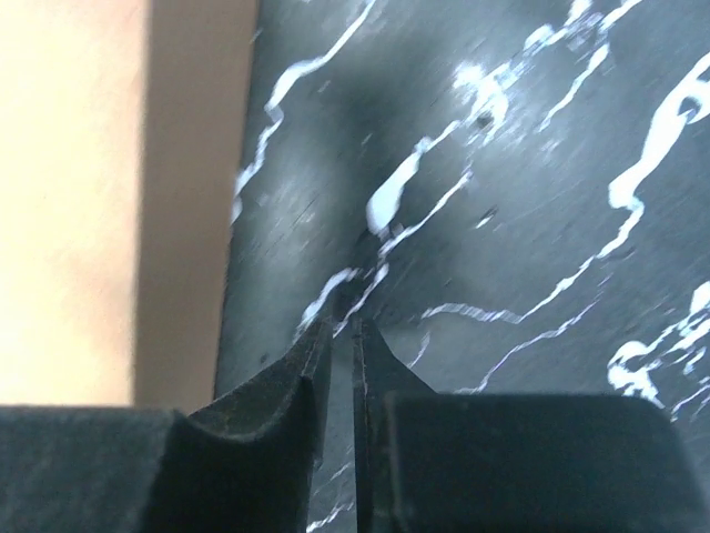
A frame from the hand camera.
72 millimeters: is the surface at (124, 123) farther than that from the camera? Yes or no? yes
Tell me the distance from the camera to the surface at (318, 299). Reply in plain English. Approximately 163 millimeters.
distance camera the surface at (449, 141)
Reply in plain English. 141 millimeters from the camera.
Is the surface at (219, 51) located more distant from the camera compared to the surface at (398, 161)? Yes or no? no
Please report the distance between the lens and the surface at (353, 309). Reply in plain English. Close to 164 millimeters.
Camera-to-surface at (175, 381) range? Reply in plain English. About 139 millimeters from the camera.
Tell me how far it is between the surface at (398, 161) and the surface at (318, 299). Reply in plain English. 53 millimeters
